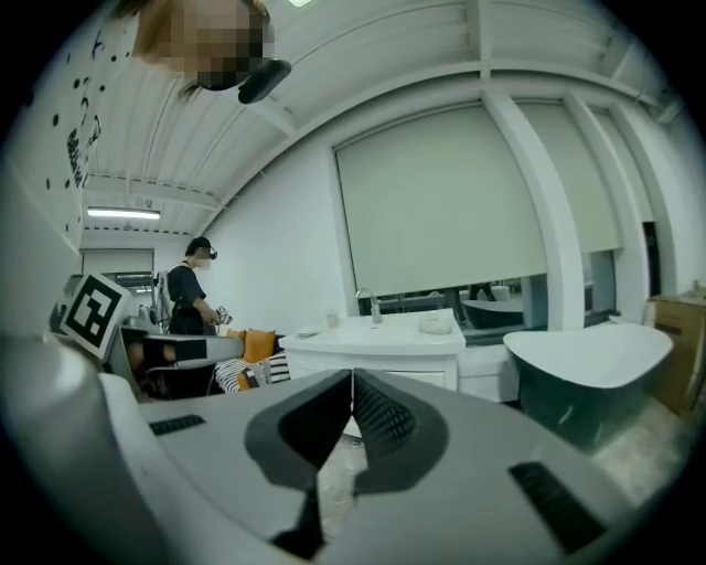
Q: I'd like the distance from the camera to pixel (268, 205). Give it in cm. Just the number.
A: 128.9
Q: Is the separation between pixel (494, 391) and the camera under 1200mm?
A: Yes
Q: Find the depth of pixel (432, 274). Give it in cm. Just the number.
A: 90.8
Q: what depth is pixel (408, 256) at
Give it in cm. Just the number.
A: 96.2
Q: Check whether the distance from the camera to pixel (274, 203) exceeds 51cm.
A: Yes
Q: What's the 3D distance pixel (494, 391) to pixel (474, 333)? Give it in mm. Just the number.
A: 489
